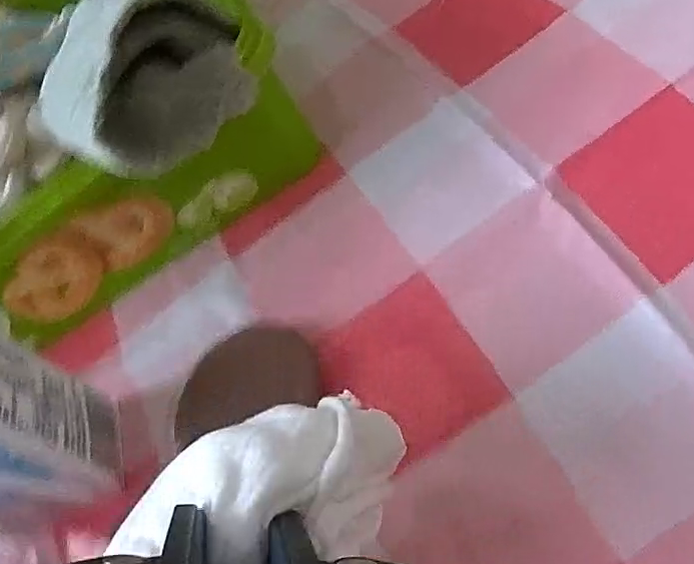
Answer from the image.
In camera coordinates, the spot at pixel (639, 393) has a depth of 0.19 m.
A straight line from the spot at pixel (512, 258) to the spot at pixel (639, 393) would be 0.06 m long.
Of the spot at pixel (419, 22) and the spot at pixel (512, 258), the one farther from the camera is the spot at pixel (419, 22).
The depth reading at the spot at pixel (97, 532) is 0.24 m.
